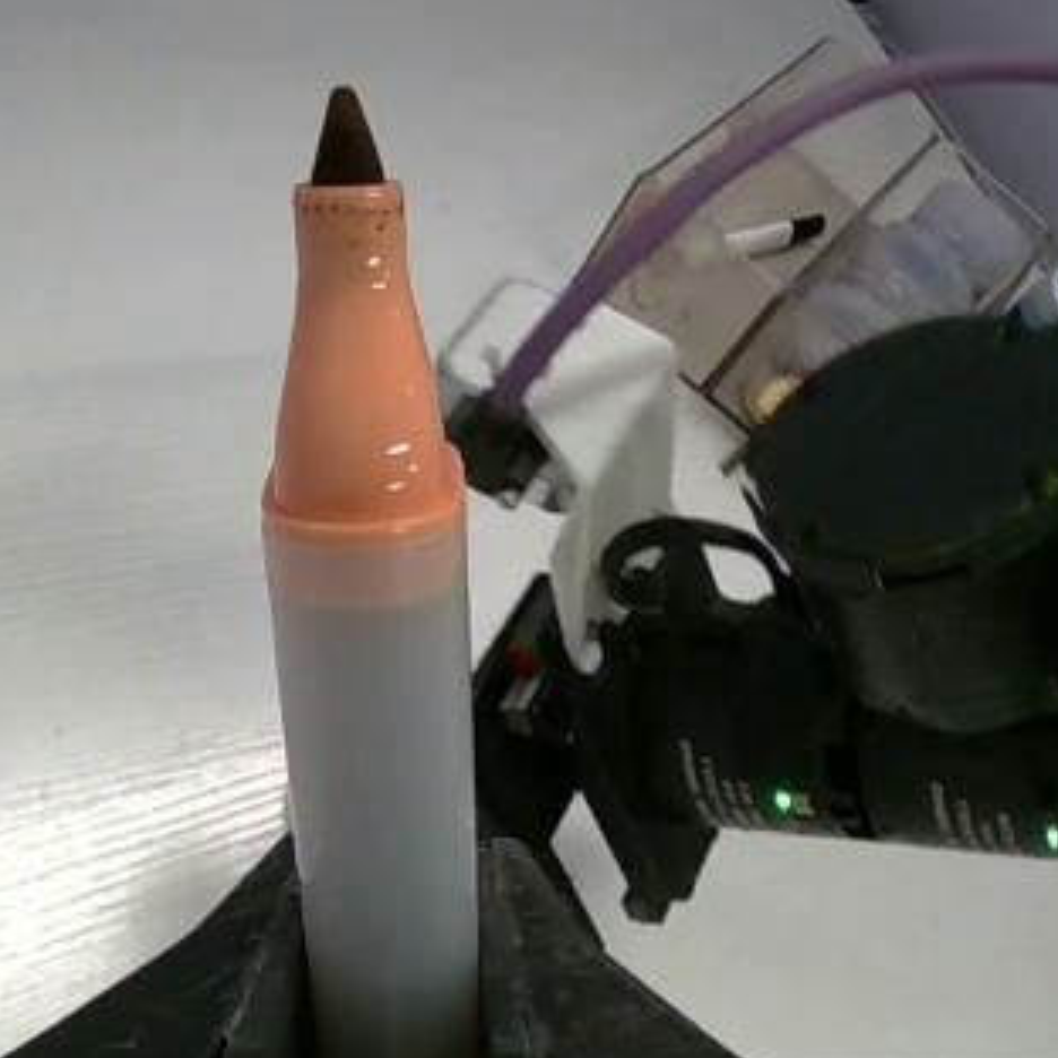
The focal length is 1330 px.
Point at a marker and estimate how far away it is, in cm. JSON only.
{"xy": [364, 500], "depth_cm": 8.8}
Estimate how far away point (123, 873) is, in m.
0.388
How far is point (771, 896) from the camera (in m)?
0.484
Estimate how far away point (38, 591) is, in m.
0.419
